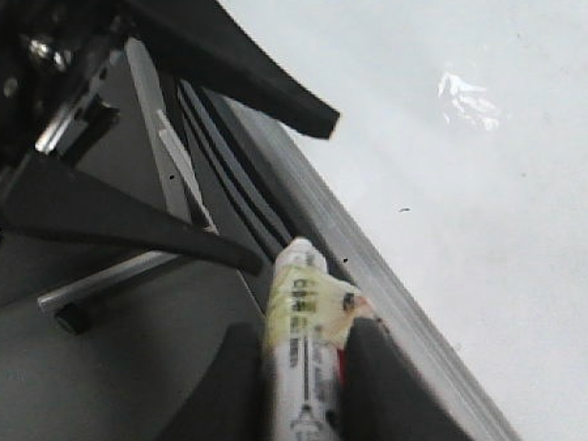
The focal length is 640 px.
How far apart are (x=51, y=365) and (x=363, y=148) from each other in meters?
1.140

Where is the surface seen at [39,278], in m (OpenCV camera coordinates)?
(-0.521, 0.117, 1.332)

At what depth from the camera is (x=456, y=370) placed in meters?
0.271

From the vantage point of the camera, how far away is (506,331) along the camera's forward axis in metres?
0.261

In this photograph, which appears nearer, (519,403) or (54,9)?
(54,9)

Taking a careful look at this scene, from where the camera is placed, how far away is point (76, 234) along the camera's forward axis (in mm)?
184

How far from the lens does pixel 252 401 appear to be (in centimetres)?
8.9

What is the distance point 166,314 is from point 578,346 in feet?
3.806

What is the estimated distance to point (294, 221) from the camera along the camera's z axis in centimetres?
34.7

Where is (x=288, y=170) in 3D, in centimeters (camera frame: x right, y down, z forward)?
(-0.3, -2.7, 34.9)

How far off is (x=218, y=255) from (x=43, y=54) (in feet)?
0.250

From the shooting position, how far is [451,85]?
0.291 meters

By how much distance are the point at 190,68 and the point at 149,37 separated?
1.6 centimetres

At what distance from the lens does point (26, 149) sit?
18.5 cm

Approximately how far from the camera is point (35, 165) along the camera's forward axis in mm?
183

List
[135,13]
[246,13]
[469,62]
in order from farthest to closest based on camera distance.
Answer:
[246,13] → [469,62] → [135,13]

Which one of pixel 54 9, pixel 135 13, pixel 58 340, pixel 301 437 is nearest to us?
pixel 301 437

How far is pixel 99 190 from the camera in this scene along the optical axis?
189 millimetres

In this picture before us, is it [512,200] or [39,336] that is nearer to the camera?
[512,200]

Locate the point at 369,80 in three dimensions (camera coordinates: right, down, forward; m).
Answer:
(0.038, -0.071, 0.324)

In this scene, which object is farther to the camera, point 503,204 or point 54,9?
point 503,204

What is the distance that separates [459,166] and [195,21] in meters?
0.140

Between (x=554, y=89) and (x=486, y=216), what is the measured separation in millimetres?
58
